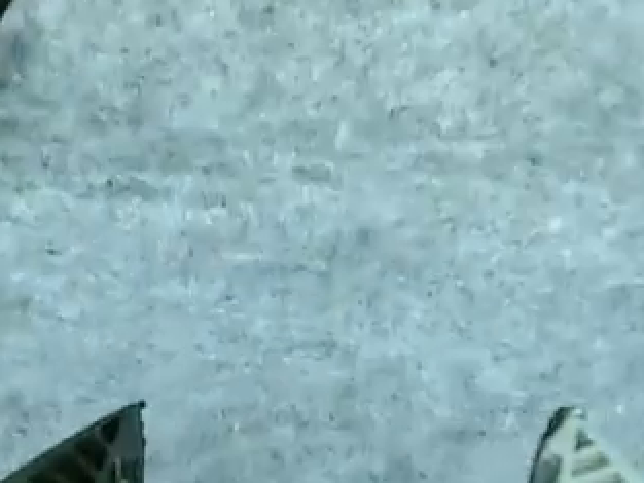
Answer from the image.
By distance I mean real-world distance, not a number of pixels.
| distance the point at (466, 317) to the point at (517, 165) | 1 inch |
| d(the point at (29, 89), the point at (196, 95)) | 1 inch |
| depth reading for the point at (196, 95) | 6 inches |
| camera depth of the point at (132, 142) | 6 inches |
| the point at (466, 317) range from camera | 7 inches |
